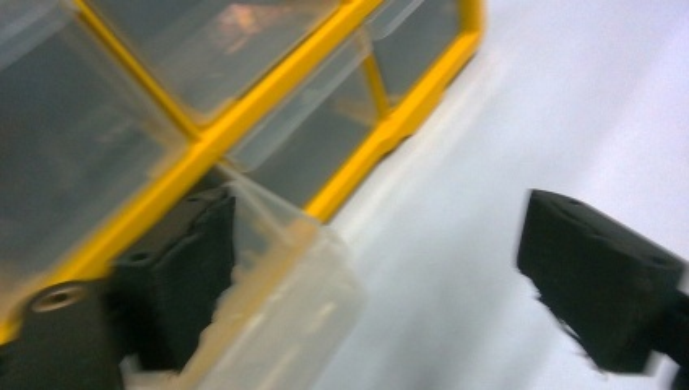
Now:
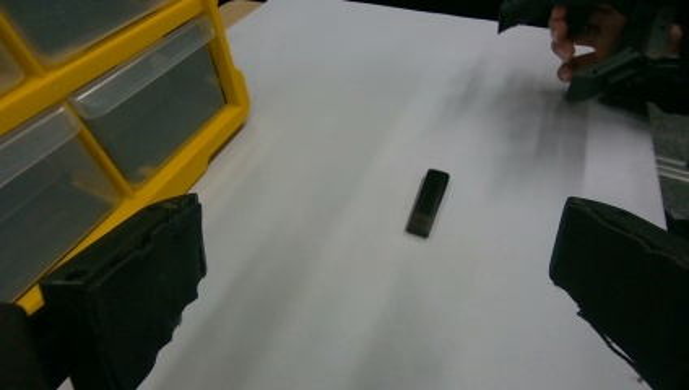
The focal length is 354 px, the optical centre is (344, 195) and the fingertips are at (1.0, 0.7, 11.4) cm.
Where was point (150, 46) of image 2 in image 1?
out of view
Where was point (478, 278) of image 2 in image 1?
out of view
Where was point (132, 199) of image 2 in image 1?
[388, 120]
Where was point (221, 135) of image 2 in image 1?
[459, 62]
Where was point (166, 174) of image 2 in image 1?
[417, 97]
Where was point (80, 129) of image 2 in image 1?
[370, 50]
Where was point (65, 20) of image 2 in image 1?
out of view
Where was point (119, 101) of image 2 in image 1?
[398, 23]
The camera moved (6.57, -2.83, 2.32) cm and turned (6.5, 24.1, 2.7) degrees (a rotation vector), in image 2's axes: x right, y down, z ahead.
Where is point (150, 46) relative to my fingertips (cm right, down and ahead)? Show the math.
Same point in image 1: out of view, so can't triangulate
Estimated depth ≈ 22.6 cm
Right of the camera = (x − centre x) × depth ÷ focal length = (150 − 344) × 22.6 ÷ 354 = -12.4 cm
Down from the camera = (y − centre y) × depth ÷ focal length = (46 − 195) × 22.6 ÷ 354 = -9.5 cm
From the fingertips = (right, down, depth) − fingertips = (-12.4, -9.5, 22.6) − (1.0, 0.7, 11.4) = (-13.4, -10.2, 11.2) cm
Between the fingers? no
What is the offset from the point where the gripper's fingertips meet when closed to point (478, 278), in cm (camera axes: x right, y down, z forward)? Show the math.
Same point in image 1: out of view, so can't triangulate
Estimated depth ≈ 23.3 cm
Right of the camera = (x − centre x) × depth ÷ focal length = (478 − 344) × 23.3 ÷ 354 = 8.8 cm
Down from the camera = (y − centre y) × depth ÷ focal length = (278 − 195) × 23.3 ÷ 354 = 5.5 cm
From the fingertips = (right, down, depth) − fingertips = (8.8, 5.5, 23.3) − (1.0, 0.7, 11.4) = (7.8, 4.8, 11.9) cm
Between the fingers? no
